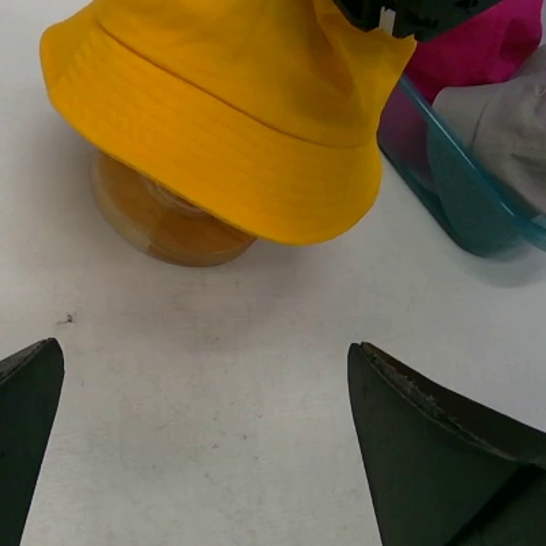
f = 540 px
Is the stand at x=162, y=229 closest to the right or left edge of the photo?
left
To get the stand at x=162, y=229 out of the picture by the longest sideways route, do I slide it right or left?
right
